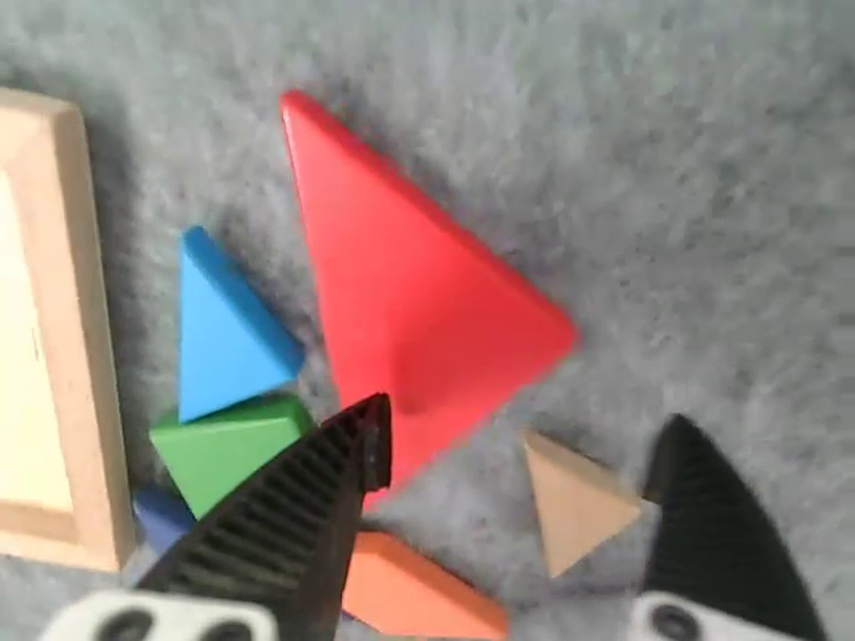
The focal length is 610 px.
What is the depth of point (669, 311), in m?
0.119
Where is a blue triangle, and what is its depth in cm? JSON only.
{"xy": [221, 335], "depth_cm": 12.0}
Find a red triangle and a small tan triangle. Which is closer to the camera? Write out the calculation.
Red triangle: pixel (402, 322), depth ~ 11.8 cm
Small tan triangle: pixel (577, 510), depth ~ 13.9 cm
Comparison: 11.8 < 13.9
Closer: red triangle
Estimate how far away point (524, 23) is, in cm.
9.5
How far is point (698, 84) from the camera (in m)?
0.098
